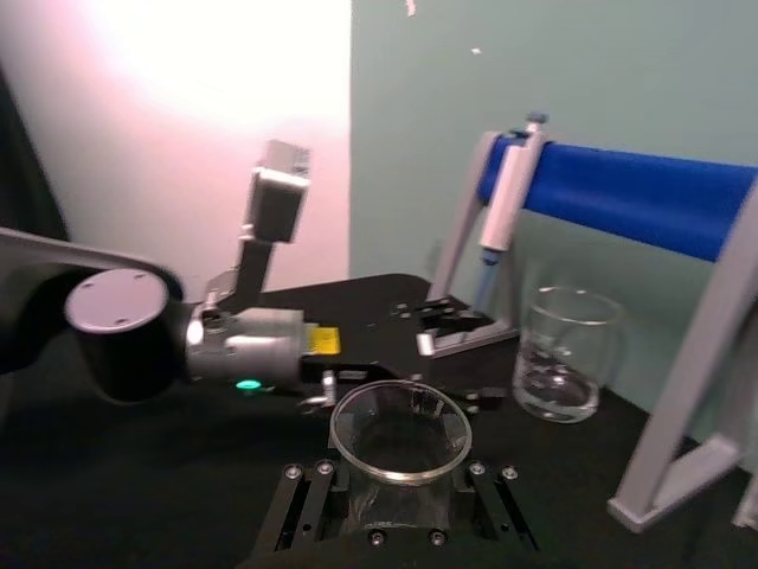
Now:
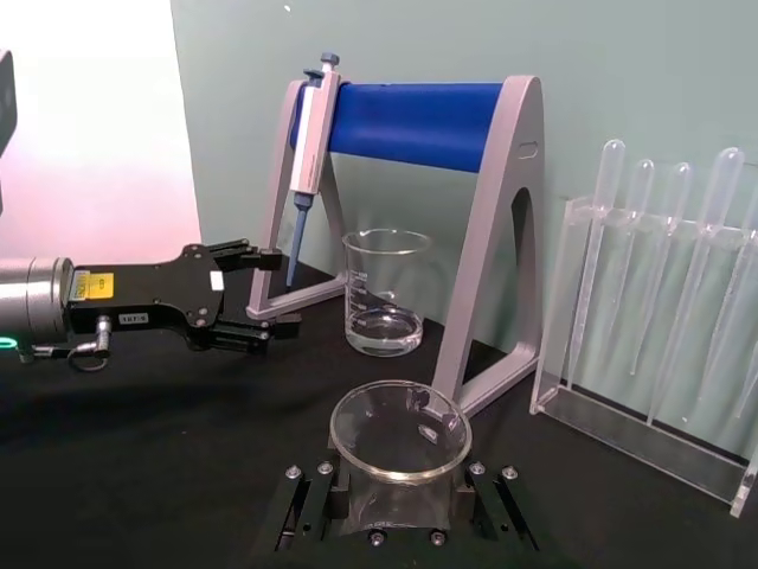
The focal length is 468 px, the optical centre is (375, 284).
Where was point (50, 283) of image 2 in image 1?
[292, 339]
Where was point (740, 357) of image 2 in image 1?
out of view
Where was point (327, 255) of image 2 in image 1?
[486, 296]
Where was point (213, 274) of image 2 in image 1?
[420, 337]
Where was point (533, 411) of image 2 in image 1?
[740, 524]
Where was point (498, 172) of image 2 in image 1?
[744, 267]
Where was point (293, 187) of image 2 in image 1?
[483, 242]
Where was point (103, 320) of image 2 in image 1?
[329, 375]
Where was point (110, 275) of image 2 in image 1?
[335, 330]
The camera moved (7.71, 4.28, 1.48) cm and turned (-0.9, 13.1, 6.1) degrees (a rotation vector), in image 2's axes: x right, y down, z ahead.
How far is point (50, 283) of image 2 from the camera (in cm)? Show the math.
In image 1: (292, 339)
Lens distortion: small
Corrected for the turn = (292, 339) rotated by (0.9, -13.1, -6.1) degrees = (182, 350)
Parallax in x = 182 − 50 = 132 px
Pixels from centre = 182 − 375 = -193 px
Depth = (focal length × move right − pixels from centre × move ahead) / parallax = (468 × 7.71 − (-193) × 1.48) / 132 = (3608.28 − (-285.64)) / 132 = 3893.92 / 132 = 29.5 cm
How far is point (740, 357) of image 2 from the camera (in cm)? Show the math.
In image 1: out of view, so can't triangulate
Depth by eye ≈ 35.0 cm
